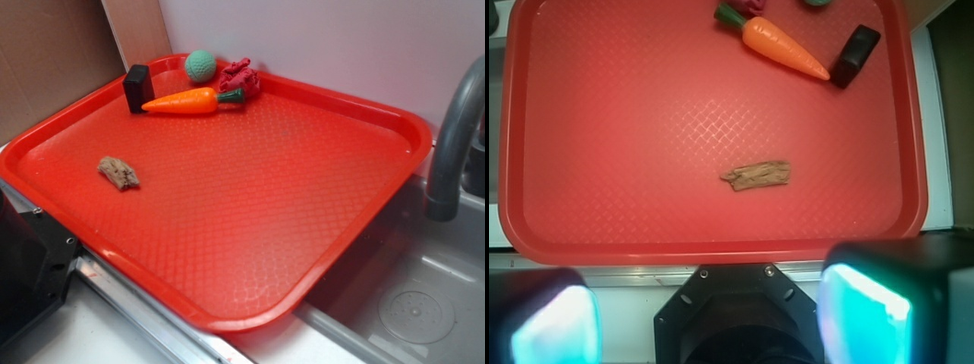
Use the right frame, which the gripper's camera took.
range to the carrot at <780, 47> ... 28.7 cm
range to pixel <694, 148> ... 29.3 cm
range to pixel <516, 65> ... 27.5 cm
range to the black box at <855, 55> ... 26.4 cm
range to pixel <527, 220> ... 27.4 cm
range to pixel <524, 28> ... 28.3 cm
